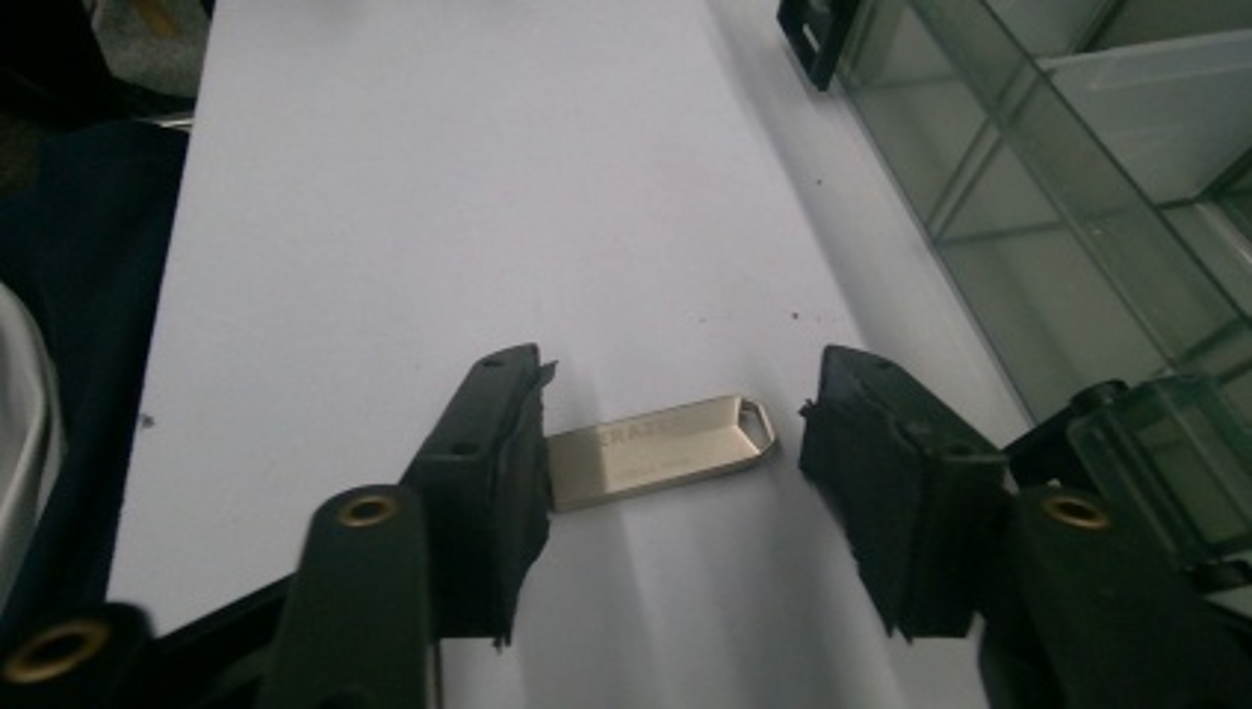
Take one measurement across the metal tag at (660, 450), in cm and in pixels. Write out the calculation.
True span ≈ 1.2 cm
Endpoints: (653, 415), (668, 485)
Span in the image = sqrt((668 - 653)^2 + (485 - 415)^2) = 72 px
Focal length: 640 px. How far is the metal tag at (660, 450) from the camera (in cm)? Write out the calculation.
Distance from the camera = focal length * true span / span in the image = 640 * 1.2 / 72 = 10.7 cm
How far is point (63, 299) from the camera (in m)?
0.18
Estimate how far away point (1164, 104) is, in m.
0.11
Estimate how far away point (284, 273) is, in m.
0.13
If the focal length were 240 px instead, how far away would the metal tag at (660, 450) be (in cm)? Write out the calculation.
Distance from the camera = focal length * true span / span in the image = 240 * 1.2 / 72 = 4.0 cm
